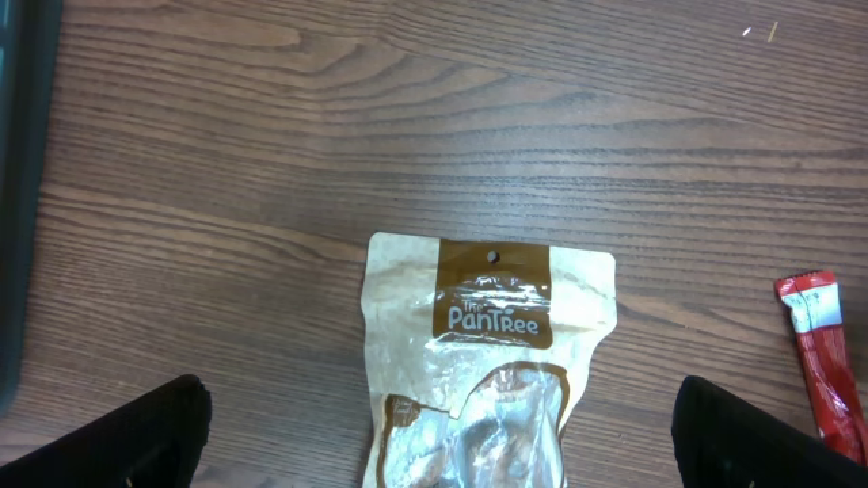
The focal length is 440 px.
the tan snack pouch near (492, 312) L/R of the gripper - right
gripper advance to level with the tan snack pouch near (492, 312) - 146 mm
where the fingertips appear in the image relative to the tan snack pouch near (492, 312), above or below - below
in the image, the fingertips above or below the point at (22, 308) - below
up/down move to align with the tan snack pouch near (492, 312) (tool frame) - down by 78 mm
